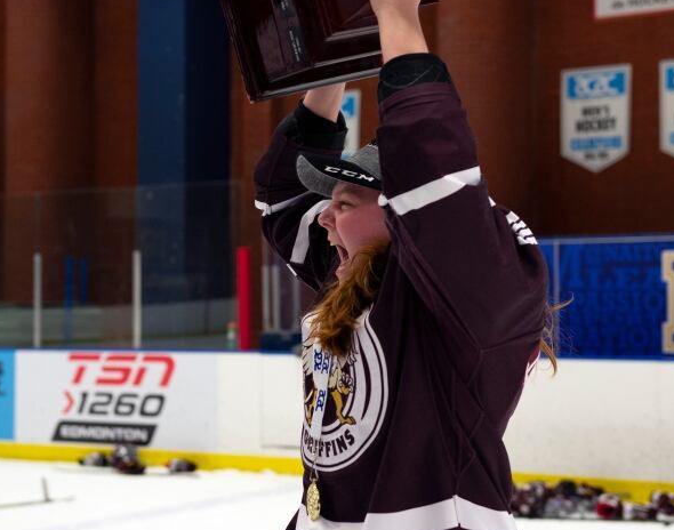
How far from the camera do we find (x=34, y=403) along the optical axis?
868 centimetres

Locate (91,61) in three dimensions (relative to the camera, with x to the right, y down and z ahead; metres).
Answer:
(-3.35, -2.79, 15.06)

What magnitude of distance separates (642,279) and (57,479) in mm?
4502

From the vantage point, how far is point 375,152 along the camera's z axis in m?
1.70

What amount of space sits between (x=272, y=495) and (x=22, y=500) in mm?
1489

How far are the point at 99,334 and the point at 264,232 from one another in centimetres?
807

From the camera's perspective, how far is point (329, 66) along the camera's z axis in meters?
1.60

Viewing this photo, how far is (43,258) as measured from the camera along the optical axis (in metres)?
10.1

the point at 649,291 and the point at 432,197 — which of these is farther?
the point at 649,291

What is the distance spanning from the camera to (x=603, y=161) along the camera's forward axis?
11.6 metres

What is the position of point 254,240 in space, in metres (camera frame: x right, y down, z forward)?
(-0.72, -0.22, 9.65)

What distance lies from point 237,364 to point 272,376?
1.05 feet

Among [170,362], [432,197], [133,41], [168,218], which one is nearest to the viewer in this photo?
[432,197]

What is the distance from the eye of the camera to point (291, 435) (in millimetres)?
7612

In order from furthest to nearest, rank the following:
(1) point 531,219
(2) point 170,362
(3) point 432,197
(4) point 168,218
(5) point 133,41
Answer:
(5) point 133,41 → (1) point 531,219 → (4) point 168,218 → (2) point 170,362 → (3) point 432,197

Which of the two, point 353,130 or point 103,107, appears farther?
point 103,107

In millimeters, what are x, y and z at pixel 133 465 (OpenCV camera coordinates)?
(-1414, 1390, 7681)

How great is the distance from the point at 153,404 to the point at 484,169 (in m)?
4.78

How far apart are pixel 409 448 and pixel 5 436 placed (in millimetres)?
7861

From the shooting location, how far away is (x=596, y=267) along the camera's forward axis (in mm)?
8528

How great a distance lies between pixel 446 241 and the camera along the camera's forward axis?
50.6 inches

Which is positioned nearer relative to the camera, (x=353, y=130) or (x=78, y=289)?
(x=78, y=289)

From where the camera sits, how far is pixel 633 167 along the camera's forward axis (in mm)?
11408
